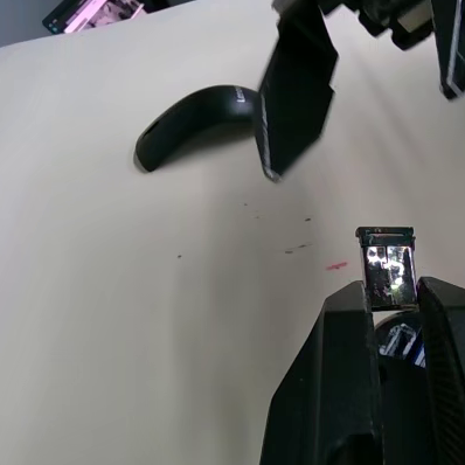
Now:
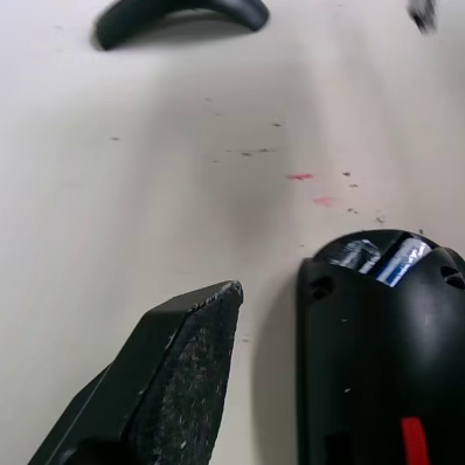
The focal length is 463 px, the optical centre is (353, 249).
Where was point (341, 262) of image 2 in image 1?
[387, 347]
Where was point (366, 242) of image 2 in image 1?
[403, 325]
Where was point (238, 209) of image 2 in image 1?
[294, 304]
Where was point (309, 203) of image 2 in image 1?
hidden
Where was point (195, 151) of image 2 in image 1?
[247, 256]
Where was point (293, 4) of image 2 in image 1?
hidden
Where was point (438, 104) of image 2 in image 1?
[439, 175]
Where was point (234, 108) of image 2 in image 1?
[269, 209]
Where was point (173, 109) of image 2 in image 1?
[219, 219]
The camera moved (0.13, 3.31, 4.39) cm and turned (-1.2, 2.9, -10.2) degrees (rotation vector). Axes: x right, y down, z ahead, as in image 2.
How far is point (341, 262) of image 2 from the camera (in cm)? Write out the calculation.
Match in image 1: (387, 347)
Lens distortion: small
Corrected for the turn = (387, 347) rotated by (1.2, -2.9, 10.2) degrees = (347, 339)
Parallax in y = 339 - 262 = 77 px
Pixels from centre = 339 - 249 = 90 px
Depth = (focal length * move down - pixels from centre * move ahead) / parallax = (463 * 3.31 - 90 * 4.39) / 77 = (1532.53 - 395.1) / 77 = 1137.43 / 77 = 14.8 cm
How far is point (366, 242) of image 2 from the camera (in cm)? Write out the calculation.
Match in image 1: (403, 325)
Lens distortion: small
Corrected for the turn = (403, 325) rotated by (1.2, -2.9, 10.2) degrees = (366, 320)
Parallax in y = 320 - 242 = 78 px
Pixels from centre = 320 - 249 = 71 px
Depth = (focal length * move down - pixels from centre * move ahead) / parallax = (463 * 3.31 - 71 * 4.39) / 78 = (1532.53 - 311.69) / 78 = 1220.84 / 78 = 15.7 cm
